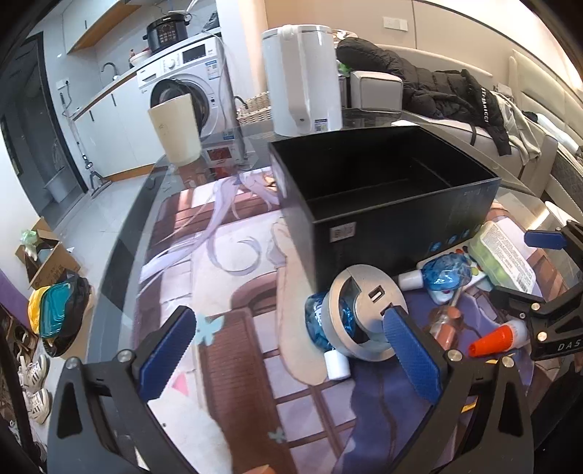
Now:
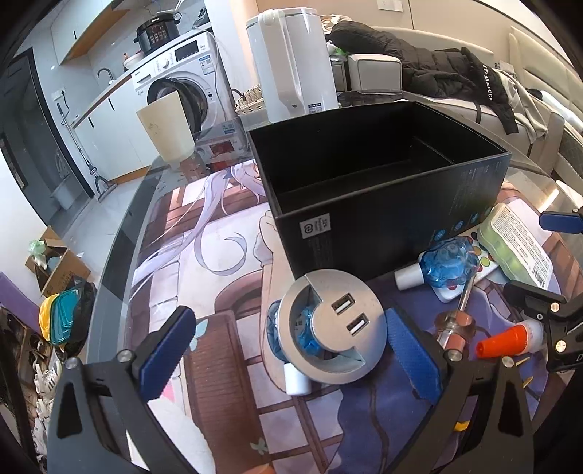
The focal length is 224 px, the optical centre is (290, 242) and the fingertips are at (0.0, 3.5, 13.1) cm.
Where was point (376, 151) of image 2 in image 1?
[380, 169]
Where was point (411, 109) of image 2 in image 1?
[414, 133]
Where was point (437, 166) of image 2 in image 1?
[437, 187]
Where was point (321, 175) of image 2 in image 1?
[331, 188]
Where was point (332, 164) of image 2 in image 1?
[341, 178]
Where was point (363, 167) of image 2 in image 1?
[368, 182]
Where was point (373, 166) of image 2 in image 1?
[377, 182]
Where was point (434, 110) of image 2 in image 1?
[435, 136]
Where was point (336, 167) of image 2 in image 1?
[345, 181]
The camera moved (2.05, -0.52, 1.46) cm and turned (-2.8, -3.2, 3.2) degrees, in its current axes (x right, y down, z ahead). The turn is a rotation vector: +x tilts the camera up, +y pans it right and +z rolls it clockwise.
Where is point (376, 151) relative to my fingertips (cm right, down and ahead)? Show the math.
Same point in image 1: (380, 169)
Lens distortion: large, but it mostly cancels out here
With the camera's turn undone = (380, 169) rotated by (2.8, 3.2, -3.2) degrees = (392, 149)
Shift in x = 392 - 376 = 16 px
Pixels from centre = 392 - 290 = 102 px
Depth = (focal length × move right - pixels from centre × move ahead) / shift = (224 × 2.05 - 102 × 1.46) / 16 = (459.2 - 148.92) / 16 = 310.28 / 16 = 19.4 cm
Right of the camera ≈ 8.4 cm
Down from the camera ≈ -8.9 cm
From the fingertips = (right, down, depth) - fingertips = (8.4, -8.9, 19.4) - (0.0, 3.5, 13.1) = (8.4, -12.4, 6.3) cm
Would the fingertips close on that exact spot? no
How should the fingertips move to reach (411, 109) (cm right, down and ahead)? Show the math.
Same point in image 1: (414, 133)
Lens distortion: large, but it mostly cancels out here
With the camera's turn undone = (414, 133) rotated by (2.8, 3.2, -3.2) degrees = (427, 108)
Shift in x = 427 - 411 = 16 px
Pixels from centre = 427 - 290 = 137 px
Depth = (focal length × move right - pixels from centre × move ahead) / shift = (224 × 2.05 - 137 × 1.46) / 16 = (459.2 - 200.02) / 16 = 259.18 / 16 = 16.2 cm
Right of the camera ≈ 11.5 cm
Down from the camera ≈ -12.7 cm
From the fingertips = (right, down, depth) - fingertips = (11.5, -12.7, 16.2) - (0.0, 3.5, 13.1) = (11.5, -16.2, 3.1) cm
Would the fingertips close on that exact spot? no
